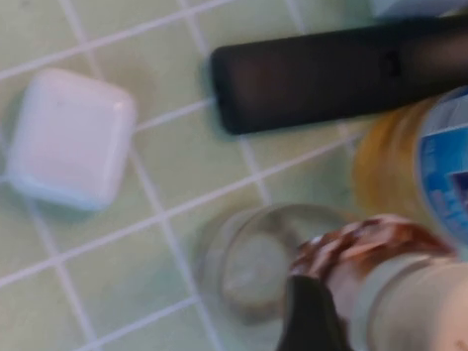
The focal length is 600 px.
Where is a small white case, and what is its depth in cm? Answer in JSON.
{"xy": [77, 119], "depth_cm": 23.5}
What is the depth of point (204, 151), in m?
0.27
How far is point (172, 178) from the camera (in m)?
0.26
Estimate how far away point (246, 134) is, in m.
0.27
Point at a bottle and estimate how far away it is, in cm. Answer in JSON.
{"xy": [451, 164], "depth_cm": 19.6}
